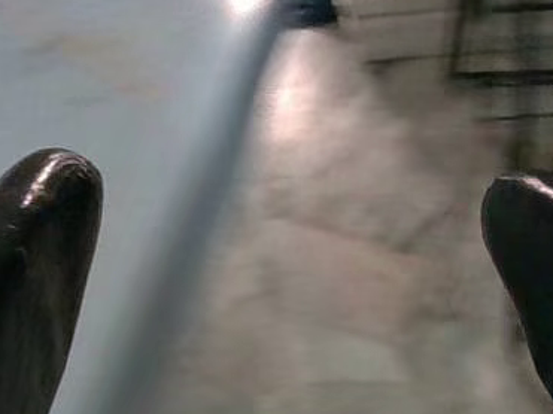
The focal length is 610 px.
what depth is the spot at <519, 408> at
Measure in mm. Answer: 918 mm
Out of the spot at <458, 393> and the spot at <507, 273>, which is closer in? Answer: the spot at <507, 273>
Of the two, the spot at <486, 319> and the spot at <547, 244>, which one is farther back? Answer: the spot at <486, 319>
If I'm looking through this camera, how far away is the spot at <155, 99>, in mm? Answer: 268 mm
